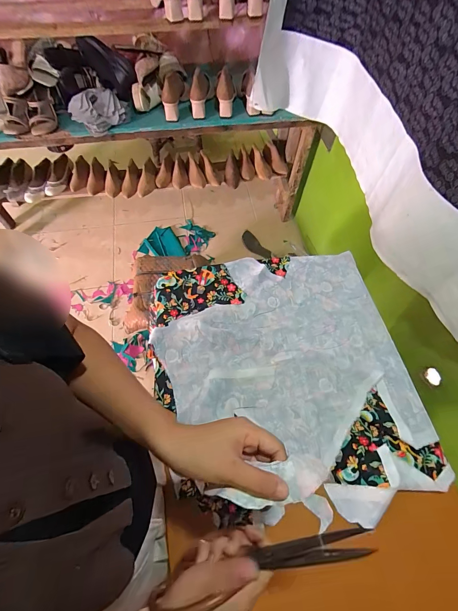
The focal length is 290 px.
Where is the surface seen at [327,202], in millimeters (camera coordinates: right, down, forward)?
(456, -479, 1358)

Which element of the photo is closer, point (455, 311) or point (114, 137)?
point (455, 311)

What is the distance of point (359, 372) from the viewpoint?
22.58 inches

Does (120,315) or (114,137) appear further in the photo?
(120,315)

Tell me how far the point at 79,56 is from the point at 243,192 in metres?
0.938

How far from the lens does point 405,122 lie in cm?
73.3

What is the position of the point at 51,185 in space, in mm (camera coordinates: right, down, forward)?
(-822, -555, 1357)

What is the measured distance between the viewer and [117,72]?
103.6 cm

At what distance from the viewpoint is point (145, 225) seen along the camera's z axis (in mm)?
1612

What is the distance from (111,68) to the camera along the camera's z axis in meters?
1.038

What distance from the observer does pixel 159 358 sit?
562mm

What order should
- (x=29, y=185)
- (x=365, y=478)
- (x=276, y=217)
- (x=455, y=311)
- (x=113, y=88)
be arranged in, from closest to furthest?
(x=365, y=478) < (x=455, y=311) < (x=113, y=88) < (x=29, y=185) < (x=276, y=217)

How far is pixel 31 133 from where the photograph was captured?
1025mm

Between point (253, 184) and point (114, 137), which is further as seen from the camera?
point (253, 184)

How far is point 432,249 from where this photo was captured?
2.292 feet

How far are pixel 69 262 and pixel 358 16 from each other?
153.3 centimetres

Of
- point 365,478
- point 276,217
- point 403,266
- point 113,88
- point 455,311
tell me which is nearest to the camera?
point 365,478

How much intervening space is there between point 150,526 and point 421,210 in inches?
31.40

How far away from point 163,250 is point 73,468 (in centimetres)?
143.7

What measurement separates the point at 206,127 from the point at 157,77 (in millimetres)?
230

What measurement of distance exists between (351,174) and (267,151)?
482mm

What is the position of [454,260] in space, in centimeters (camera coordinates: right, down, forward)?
(51.0, -10.2, 66.1)

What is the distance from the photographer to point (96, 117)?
1.008 meters
